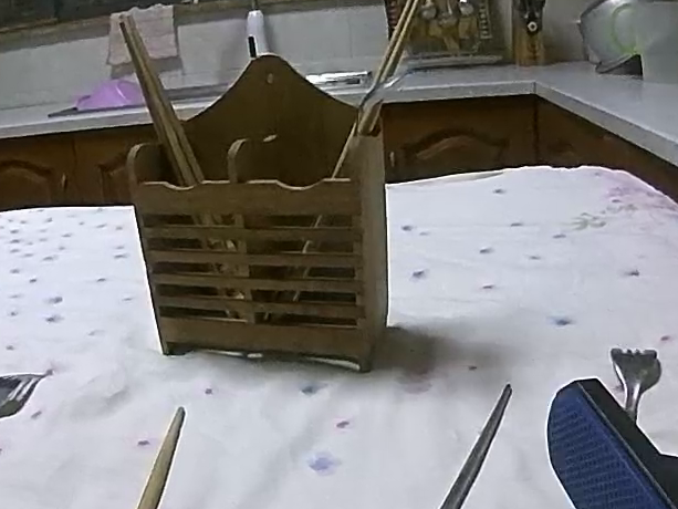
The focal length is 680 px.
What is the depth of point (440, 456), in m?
0.298
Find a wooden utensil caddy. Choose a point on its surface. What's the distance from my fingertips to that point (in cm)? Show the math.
Where the fingertips would meet: pixel (266, 371), depth ≈ 12.9 cm
Wooden utensil caddy: pixel (268, 260), depth ≈ 40.0 cm
Forward = object depth - fingertip depth = 40.0 - 12.9 = 27.1 cm
Right of the fingertips ≈ 0.3 cm
Down from the fingertips ≈ 0.9 cm
Distance = sqrt(forward^2 + right^2 + down^2) = sqrt(27.1^2 + 0.3^2 + 0.9^2) = 27.1 cm
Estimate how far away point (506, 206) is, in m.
0.652
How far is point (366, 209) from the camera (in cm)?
38.3
